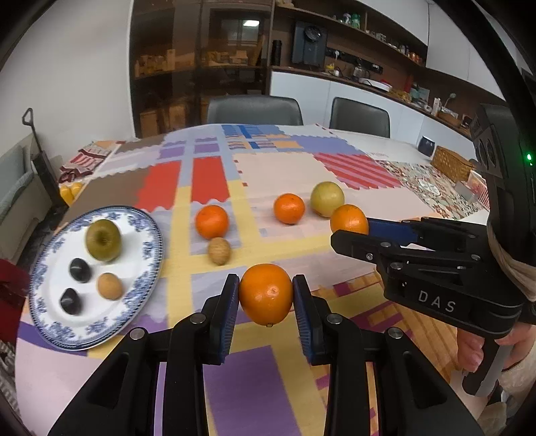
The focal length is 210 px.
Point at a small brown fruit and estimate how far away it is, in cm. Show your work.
Position in the image: (218, 250)
Edge pixels: (217, 264), (221, 237)
Apparent size = √((221 − 217)² + (264 − 237)²) = 27 px
True size ≈ 2.8 cm
Distance = focal length × true size / apparent size = 210 × 2.8 / 27 = 21.8 cm
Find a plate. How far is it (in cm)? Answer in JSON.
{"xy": [101, 318], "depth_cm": 13.5}
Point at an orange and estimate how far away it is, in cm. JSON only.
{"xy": [265, 294], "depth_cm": 10.5}
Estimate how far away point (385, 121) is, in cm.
87.0
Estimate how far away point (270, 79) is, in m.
0.950
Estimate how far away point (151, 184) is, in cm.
32.7
